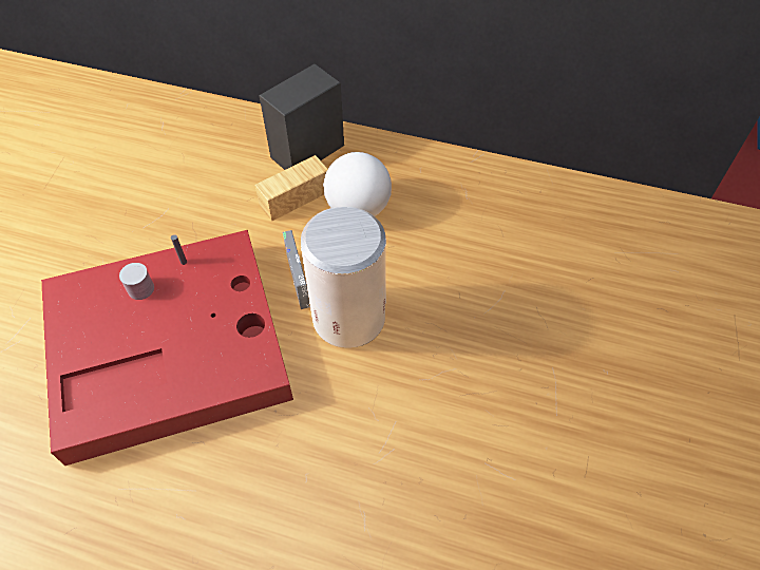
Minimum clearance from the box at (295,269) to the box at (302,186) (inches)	1.9
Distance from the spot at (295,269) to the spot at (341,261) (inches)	4.3
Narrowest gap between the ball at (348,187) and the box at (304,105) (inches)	1.8
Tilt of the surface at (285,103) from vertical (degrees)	90
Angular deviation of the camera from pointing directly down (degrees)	34
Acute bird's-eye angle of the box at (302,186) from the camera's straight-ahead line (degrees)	55
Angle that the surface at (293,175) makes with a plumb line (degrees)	90
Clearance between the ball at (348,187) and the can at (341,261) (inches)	2.6
